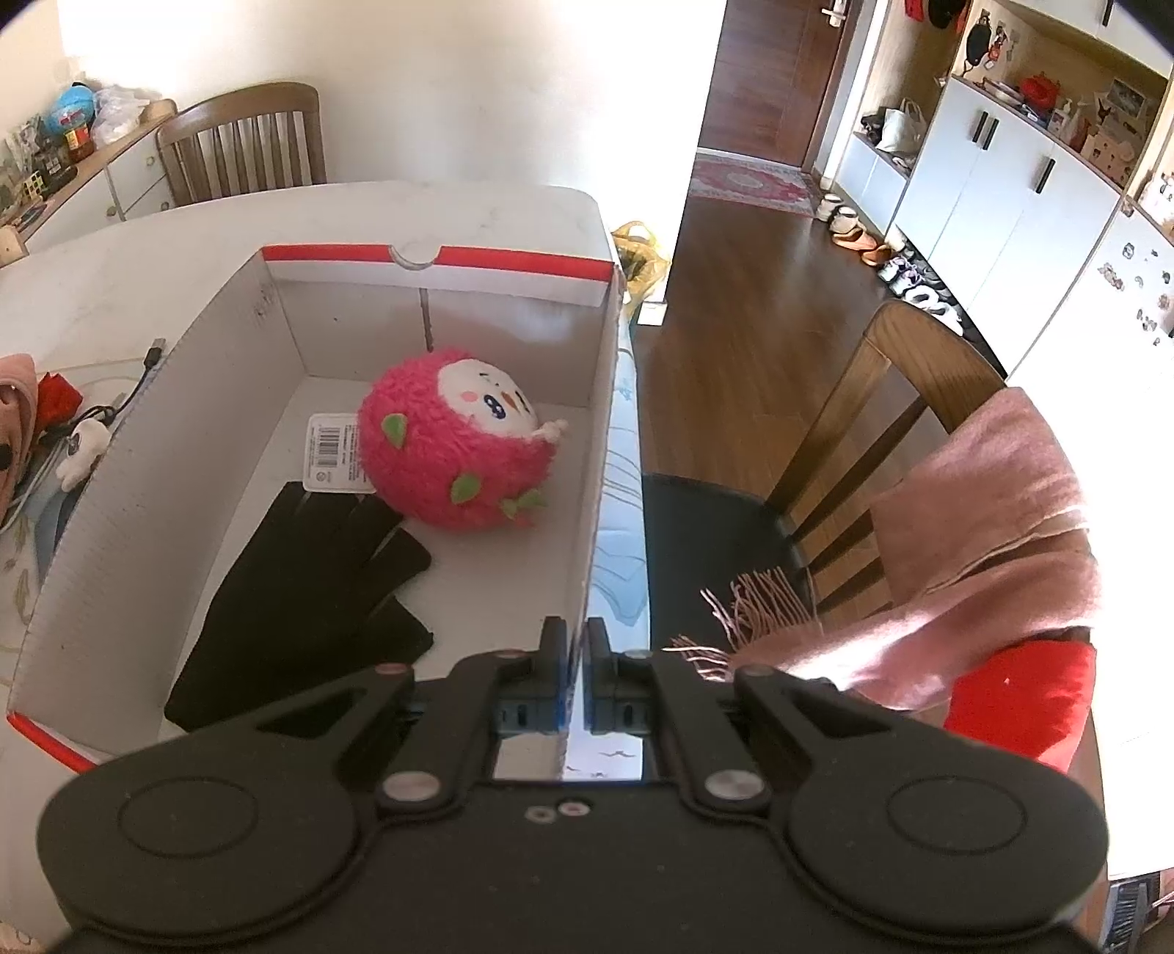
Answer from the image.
Query: Looking at the picture, what's the actual width of the pink dragon-fruit plush?
[A] 3.7 inches [B] 1.8 inches
Result: [A]
Query: Is it the pink dragon-fruit plush or the pink scarf that's closer to the camera?
[A] the pink dragon-fruit plush [B] the pink scarf
Result: [A]
